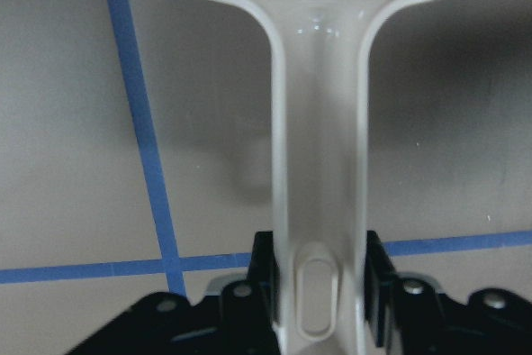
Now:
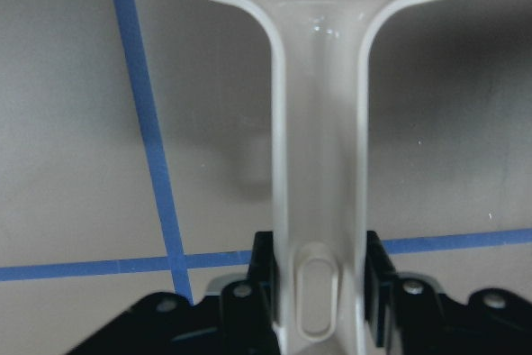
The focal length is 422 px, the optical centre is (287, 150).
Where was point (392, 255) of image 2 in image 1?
[390, 256]
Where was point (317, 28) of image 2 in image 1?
[317, 27]
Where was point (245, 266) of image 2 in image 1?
[242, 267]
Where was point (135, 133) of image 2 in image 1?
[129, 134]
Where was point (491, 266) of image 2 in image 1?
[490, 268]
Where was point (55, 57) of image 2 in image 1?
[47, 56]
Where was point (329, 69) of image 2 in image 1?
[327, 70]
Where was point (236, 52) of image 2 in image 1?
[232, 52]
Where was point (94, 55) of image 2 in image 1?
[87, 55]
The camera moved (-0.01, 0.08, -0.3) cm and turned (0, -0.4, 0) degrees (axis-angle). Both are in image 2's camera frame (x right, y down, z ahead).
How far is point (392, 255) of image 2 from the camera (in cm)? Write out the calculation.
Same point in image 1: (390, 256)
Lens distortion: small
Without the rotation = (390, 256) rotated by (0, 0.4, 0) degrees = (393, 256)
Parallax in x = 393 − 392 = 1 px, too small to triangulate
Estimated depth ≈ 24.7 cm
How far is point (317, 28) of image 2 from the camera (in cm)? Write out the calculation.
Same point in image 1: (317, 27)
Lens distortion: small
Without the rotation = (317, 27) rotated by (0, 0.4, 0) degrees = (320, 27)
Parallax in x = 320 − 317 = 3 px, too small to triangulate
Estimated depth ≈ 15.7 cm
